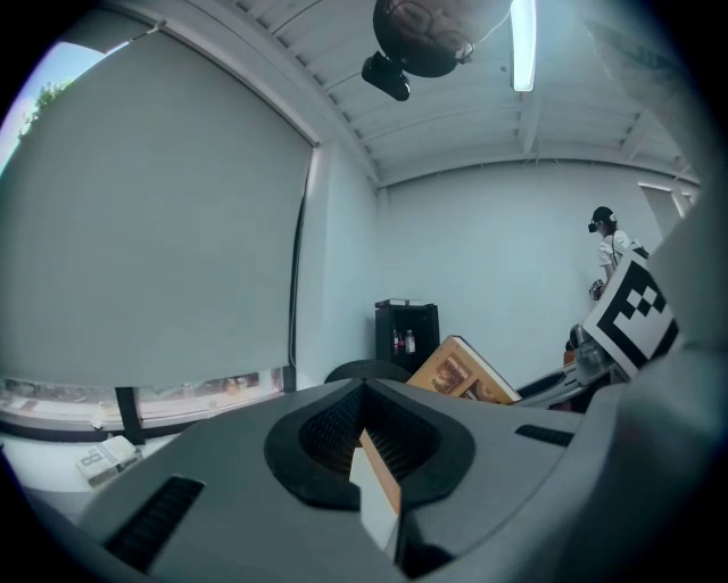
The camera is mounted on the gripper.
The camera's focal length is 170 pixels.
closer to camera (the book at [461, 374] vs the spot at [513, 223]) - the book at [461, 374]
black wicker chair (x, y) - not found
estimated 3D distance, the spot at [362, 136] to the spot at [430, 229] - 1.33 m
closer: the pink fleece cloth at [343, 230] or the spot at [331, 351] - pink fleece cloth not visible
